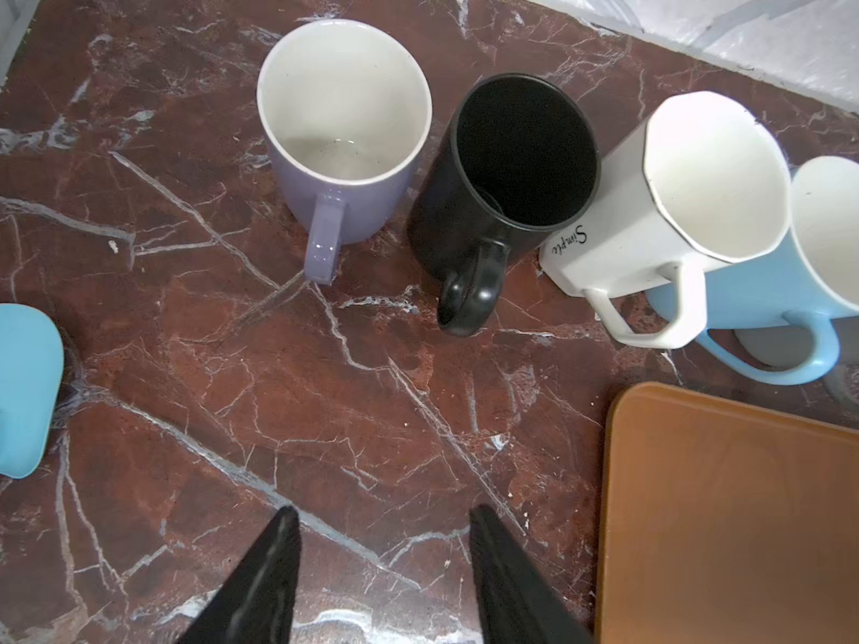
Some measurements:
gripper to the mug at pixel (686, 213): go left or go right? right
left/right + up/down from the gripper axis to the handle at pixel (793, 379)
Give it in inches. right 8.9 inches / down 1.1 inches
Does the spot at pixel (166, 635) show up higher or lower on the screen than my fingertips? lower
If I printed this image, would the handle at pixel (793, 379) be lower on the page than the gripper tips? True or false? false
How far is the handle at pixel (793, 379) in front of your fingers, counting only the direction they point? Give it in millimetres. ~99 millimetres
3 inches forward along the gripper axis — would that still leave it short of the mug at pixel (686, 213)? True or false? true
